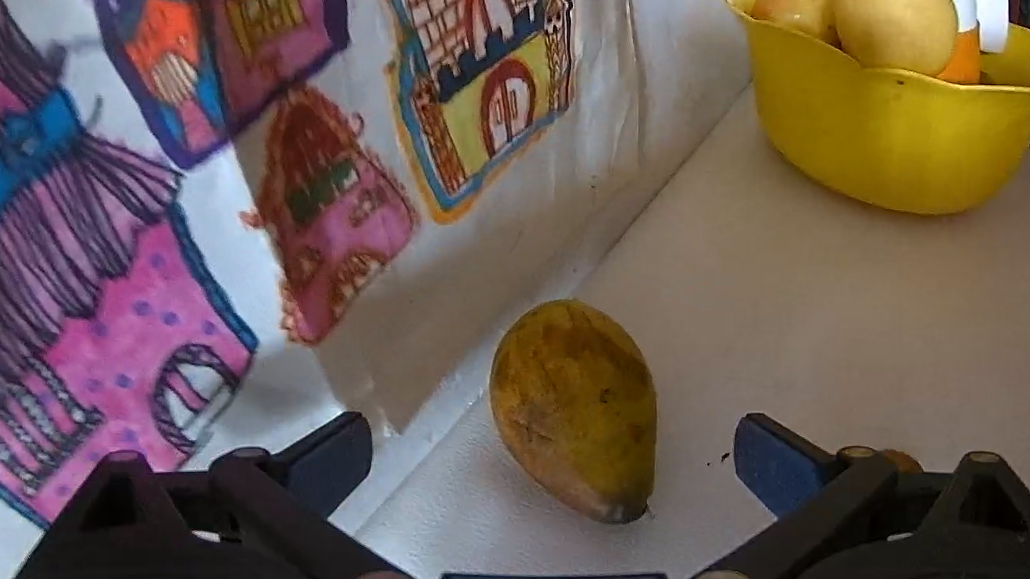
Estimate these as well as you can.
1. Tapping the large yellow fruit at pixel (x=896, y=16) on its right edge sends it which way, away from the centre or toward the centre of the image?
toward the centre
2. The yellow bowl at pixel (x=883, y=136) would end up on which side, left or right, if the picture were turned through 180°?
left
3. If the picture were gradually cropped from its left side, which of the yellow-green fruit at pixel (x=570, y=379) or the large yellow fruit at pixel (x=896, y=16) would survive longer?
the large yellow fruit
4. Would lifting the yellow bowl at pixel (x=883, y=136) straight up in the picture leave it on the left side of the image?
no
